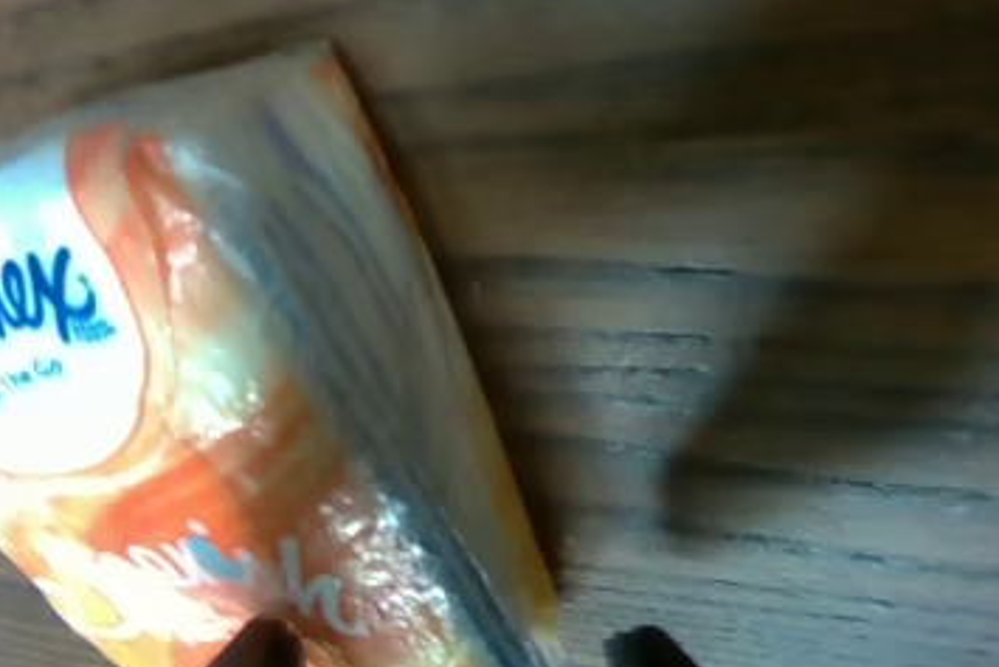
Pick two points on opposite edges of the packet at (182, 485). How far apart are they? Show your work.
Real size ≈ 4.9 cm
Edges: (9, 553), (471, 374)
Size in the image = √((471 - 9)² + (553 - 374)²) = 495 px
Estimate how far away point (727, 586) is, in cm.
10.3
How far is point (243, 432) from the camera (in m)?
0.074
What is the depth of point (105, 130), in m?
0.069
